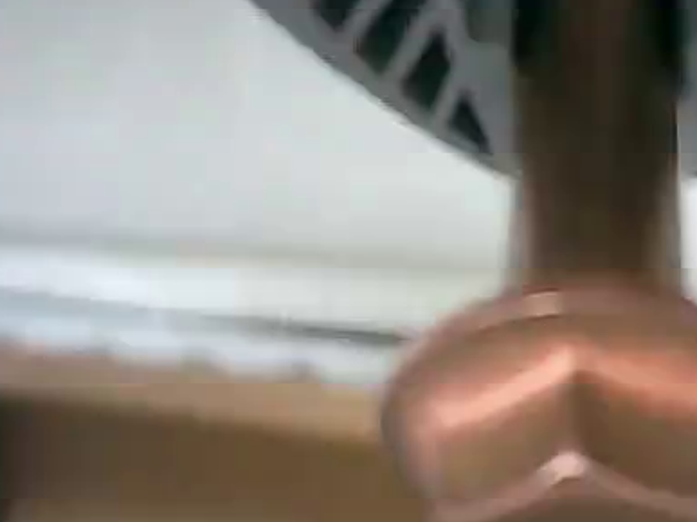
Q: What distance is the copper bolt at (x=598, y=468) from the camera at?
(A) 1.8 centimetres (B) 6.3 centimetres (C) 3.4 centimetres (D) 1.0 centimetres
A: B
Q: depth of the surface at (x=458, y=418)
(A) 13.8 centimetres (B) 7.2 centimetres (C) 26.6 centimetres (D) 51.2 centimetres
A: B
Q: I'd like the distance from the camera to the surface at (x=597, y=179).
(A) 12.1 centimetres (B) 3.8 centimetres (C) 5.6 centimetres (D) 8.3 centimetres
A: D
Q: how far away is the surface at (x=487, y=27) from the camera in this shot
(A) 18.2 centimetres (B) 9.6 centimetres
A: B
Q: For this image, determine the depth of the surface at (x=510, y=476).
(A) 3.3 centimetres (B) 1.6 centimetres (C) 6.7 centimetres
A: C
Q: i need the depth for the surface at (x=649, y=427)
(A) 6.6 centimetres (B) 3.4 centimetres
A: A
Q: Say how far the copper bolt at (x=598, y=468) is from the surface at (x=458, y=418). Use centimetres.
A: 1.4 centimetres
